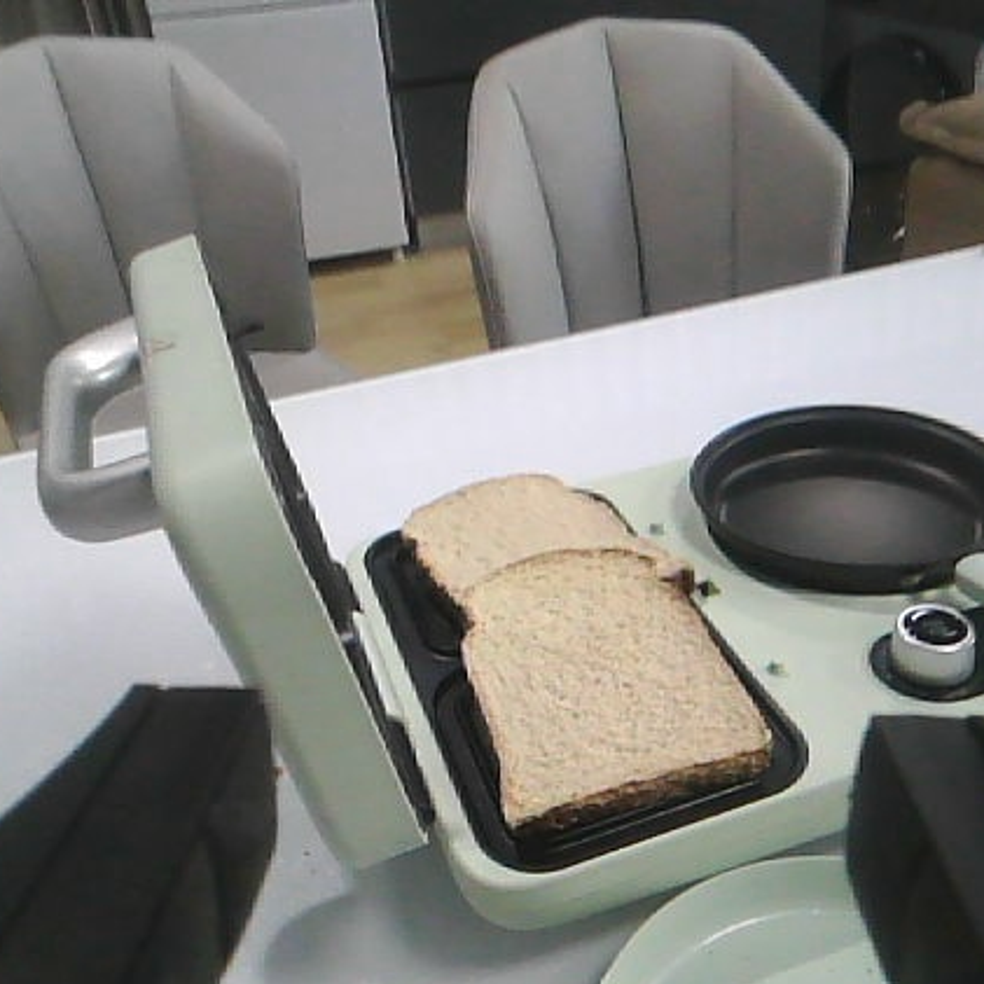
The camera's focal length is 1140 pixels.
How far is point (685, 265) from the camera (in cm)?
146.6
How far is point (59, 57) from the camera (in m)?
1.56
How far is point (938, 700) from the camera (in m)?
0.47
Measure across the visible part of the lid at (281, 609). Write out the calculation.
Real span ≈ 24.3 cm
Opposite edges: (131, 276), (391, 854)
Span in pixels = sqrt((391 - 131)^2 + (854 - 276)^2) = 634 px
